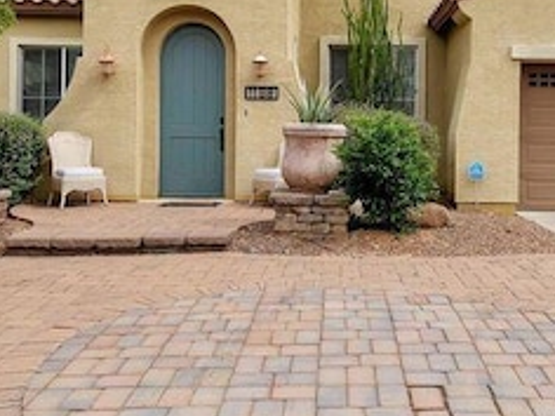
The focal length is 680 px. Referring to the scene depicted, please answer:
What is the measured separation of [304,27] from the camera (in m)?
13.2

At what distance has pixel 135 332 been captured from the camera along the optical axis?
493cm

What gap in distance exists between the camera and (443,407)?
3525 mm

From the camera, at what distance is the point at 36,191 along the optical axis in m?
11.5

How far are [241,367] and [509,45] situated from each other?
8124 millimetres

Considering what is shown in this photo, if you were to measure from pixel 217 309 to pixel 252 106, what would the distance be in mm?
6296

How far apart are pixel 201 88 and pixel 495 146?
5.03 meters

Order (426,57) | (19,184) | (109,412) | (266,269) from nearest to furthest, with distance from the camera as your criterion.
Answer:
(109,412)
(266,269)
(19,184)
(426,57)

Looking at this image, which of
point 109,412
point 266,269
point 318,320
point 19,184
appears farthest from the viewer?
point 19,184

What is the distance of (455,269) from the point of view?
6.72 metres

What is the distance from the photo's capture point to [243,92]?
11258 millimetres

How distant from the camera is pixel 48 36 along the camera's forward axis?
13461 millimetres

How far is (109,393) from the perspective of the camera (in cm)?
390

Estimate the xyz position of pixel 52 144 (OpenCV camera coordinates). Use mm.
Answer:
(-3449, -1052, 11114)

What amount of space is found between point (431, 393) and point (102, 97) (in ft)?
29.7

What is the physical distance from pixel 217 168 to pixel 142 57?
225cm

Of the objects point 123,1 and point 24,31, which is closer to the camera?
point 123,1

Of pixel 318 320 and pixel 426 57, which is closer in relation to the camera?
pixel 318 320

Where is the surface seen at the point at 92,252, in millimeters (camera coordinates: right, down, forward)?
(-1996, 451, 7947)

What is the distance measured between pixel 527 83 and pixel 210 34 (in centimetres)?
542

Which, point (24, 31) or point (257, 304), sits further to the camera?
point (24, 31)

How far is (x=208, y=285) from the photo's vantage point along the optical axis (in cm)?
625

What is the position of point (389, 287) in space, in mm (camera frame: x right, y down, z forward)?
(1005, 684, 5996)
